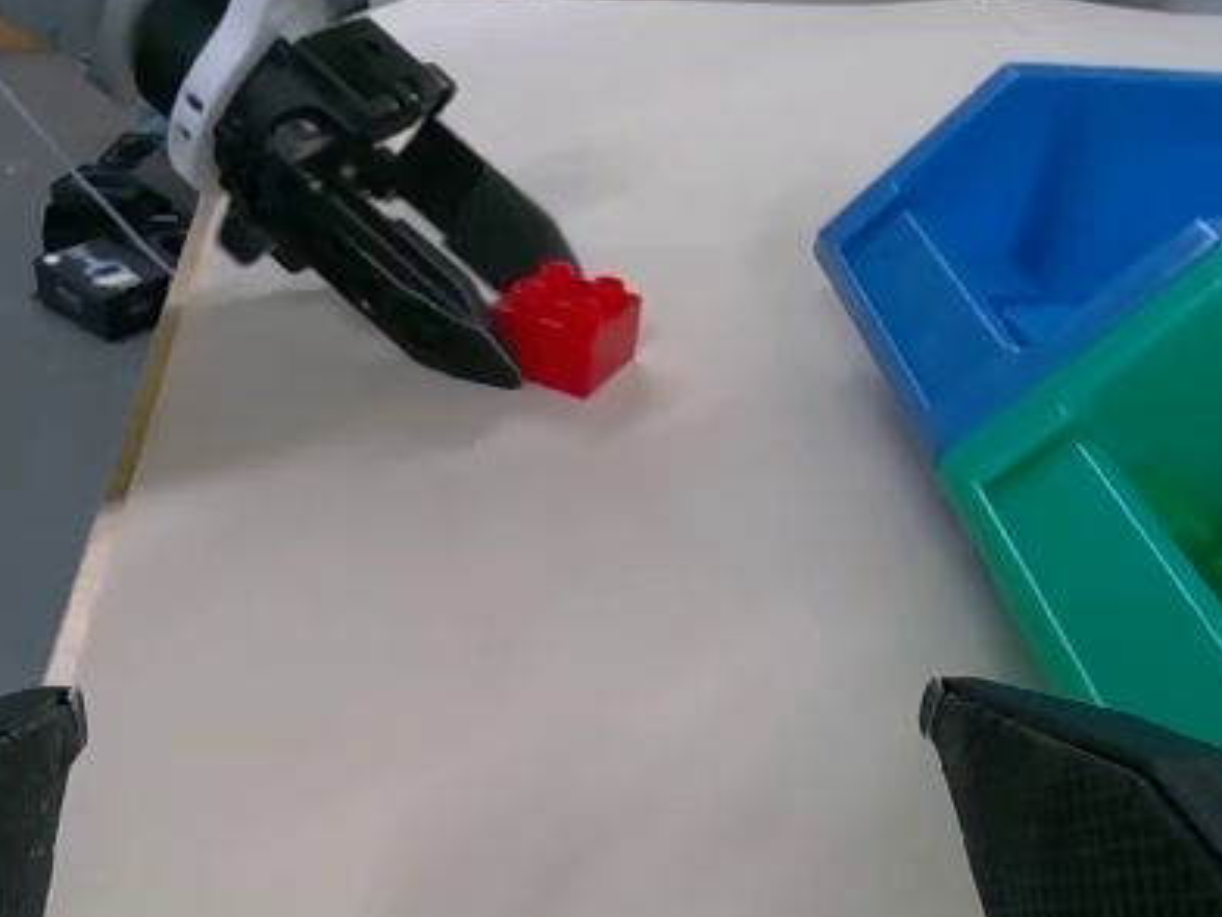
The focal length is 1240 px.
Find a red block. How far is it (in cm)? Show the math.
Location: (565, 325)
Edges: (497, 307), (634, 350)
Apparent span = √((634 − 497)² + (350 − 307)²) = 144 px
Real span ≈ 4.0 cm
Depth = focal length × real span / apparent span = 1240 × 4.0 / 144 = 34.4 cm
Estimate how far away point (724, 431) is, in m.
0.32
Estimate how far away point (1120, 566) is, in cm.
20.7
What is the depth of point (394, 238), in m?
0.32
